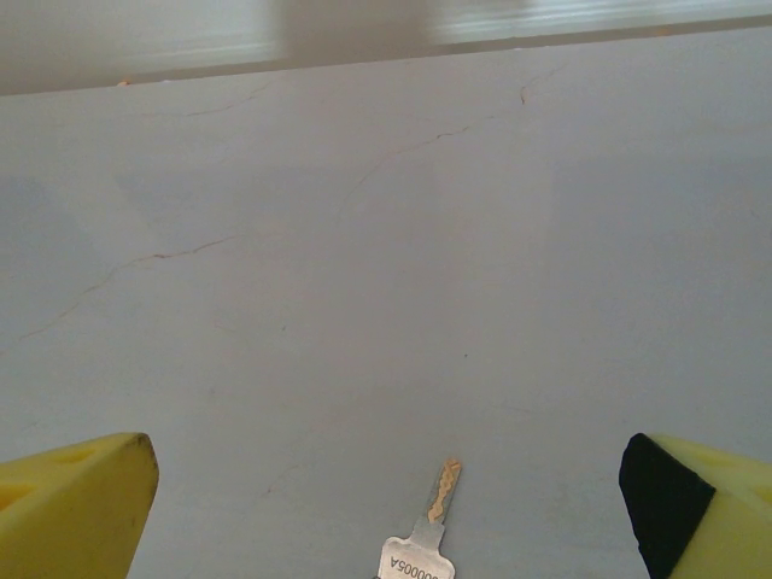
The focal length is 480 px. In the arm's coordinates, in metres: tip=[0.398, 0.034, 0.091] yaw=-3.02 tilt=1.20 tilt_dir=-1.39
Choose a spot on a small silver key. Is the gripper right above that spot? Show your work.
Small silver key: at (414, 557)
Going straight down, the gripper lands at: (427, 555)
Offset right in the image ~ -0.004 m
Offset up in the image ~ -0.001 m
Image right, in the arm's axes = (cos(yaw), sin(yaw)) = (cos(-3.02), sin(-3.02)) = (-0.993, -0.121)
Image up, in the arm's axes = (-sin(yaw), cos(yaw)) = (0.121, -0.993)
Move = offset right * image right + offset up * image up = -0.004 * (-0.993, -0.121) + (-0.001) * (0.121, -0.993) = (0.004, 0.001) m
Target = tip + move = (0.398, 0.034) + (0.004, 0.001) = (0.402, 0.035) m
Distance to move = sqrt(0.004**2 + 0.001**2) = 0.004 m
Lined up (within 0.02 m)? 0.004 < 0.02, so yes
